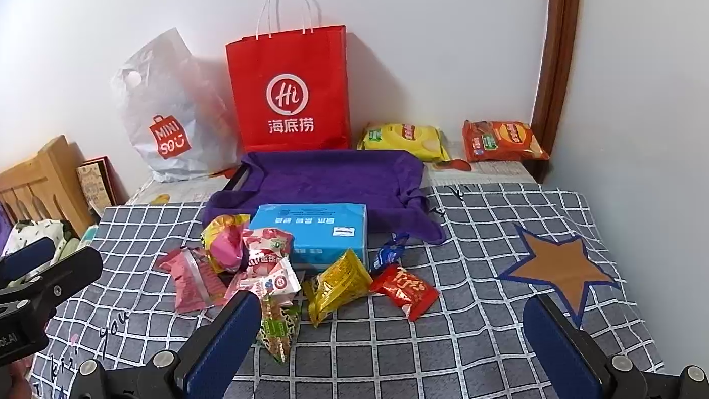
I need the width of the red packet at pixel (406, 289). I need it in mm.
41 millimeters
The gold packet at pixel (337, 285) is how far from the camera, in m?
0.325 meters
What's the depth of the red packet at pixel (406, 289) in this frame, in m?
0.349 meters
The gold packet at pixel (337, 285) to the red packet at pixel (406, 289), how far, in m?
0.079 meters
